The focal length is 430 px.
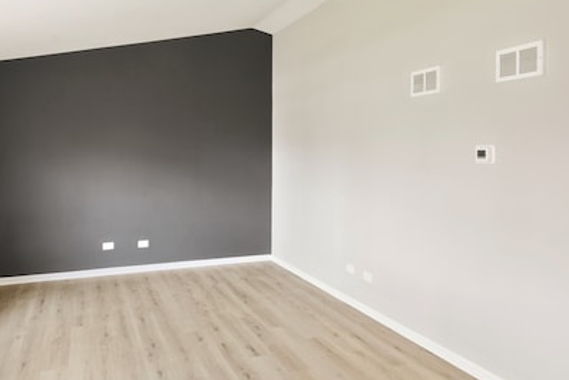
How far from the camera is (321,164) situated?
4.84m

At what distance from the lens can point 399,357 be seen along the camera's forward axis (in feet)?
10.7

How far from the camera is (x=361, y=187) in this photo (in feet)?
13.7

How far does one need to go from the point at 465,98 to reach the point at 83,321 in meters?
3.57

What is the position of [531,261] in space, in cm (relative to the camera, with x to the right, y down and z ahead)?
(139, 40, 265)

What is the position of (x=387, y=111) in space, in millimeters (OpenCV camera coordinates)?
(866, -682, 3776)

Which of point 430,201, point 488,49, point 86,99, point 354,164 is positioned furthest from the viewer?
point 86,99

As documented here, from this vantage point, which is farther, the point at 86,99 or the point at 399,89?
the point at 86,99

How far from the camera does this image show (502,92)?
2.76 metres

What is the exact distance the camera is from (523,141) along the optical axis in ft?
8.66

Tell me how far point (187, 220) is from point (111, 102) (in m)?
1.79

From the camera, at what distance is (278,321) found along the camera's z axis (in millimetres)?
3916

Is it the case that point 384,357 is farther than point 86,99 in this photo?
No

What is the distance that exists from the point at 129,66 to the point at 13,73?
1330 millimetres

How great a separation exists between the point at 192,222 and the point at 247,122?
5.14 ft

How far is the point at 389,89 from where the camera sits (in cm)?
374

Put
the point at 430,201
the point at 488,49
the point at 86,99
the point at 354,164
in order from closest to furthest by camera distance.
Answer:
the point at 488,49, the point at 430,201, the point at 354,164, the point at 86,99

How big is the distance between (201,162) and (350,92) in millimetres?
2327

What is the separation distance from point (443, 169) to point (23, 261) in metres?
4.62

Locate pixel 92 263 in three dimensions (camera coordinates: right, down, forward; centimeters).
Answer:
(-239, 90, 517)

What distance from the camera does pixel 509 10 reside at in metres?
2.68

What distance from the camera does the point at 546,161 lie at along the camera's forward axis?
253 cm

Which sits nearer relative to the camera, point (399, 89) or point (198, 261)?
point (399, 89)
